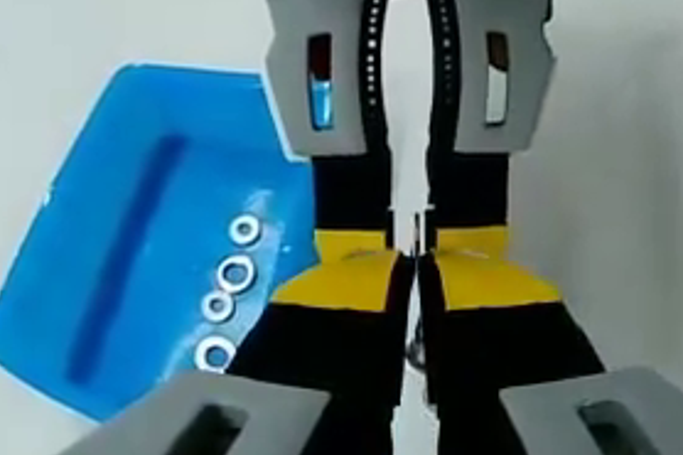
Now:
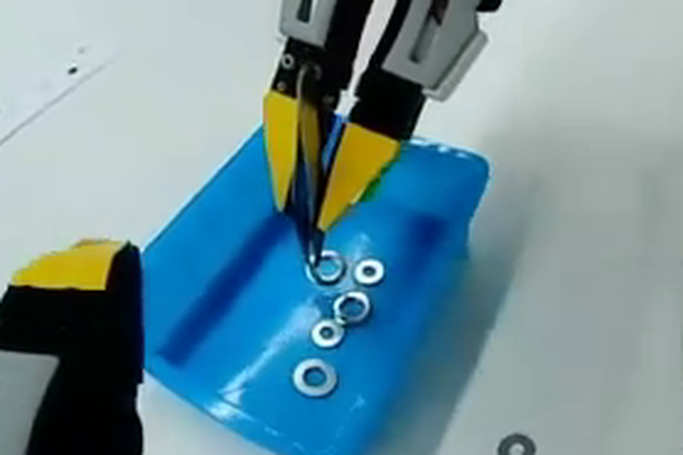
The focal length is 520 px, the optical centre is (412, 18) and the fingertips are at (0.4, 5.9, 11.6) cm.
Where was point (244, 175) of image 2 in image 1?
[102, 143]
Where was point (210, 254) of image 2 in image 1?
[88, 246]
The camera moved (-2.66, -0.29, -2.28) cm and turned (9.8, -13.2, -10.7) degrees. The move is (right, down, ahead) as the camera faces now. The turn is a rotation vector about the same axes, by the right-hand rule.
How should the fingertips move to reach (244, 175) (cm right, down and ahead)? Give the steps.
In image 1: (102, 143)
Lens distortion: too large to triangulate
Depth ≈ 25.0 cm
Right of the camera ≈ -8.7 cm
Down from the camera ≈ 8.1 cm
Offset = (right, down, depth) - fingertips = (-8.7, 8.1, 25.0) - (0.4, 5.9, 11.6) = (-9.1, 2.2, 13.4) cm
Between the fingers? no
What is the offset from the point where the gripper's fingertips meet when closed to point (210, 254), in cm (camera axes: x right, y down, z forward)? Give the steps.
In image 1: (88, 246)
Lens distortion: too large to triangulate
Depth ≈ 22.7 cm
Right of the camera ≈ -10.1 cm
Down from the camera ≈ 11.8 cm
Offset = (right, down, depth) - fingertips = (-10.1, 11.8, 22.7) - (0.4, 5.9, 11.6) = (-10.5, 5.9, 11.1) cm
Between the fingers? no
